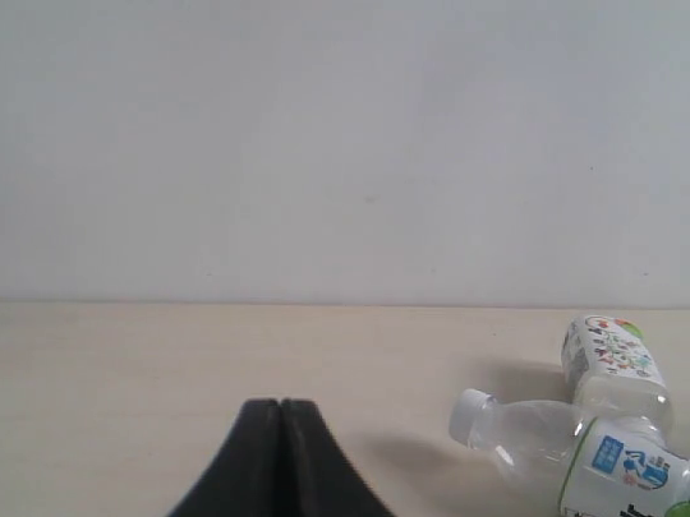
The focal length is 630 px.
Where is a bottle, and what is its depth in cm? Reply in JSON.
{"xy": [603, 471], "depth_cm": 35.2}
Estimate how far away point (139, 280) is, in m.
0.69
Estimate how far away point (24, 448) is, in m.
0.47
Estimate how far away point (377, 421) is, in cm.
50.6
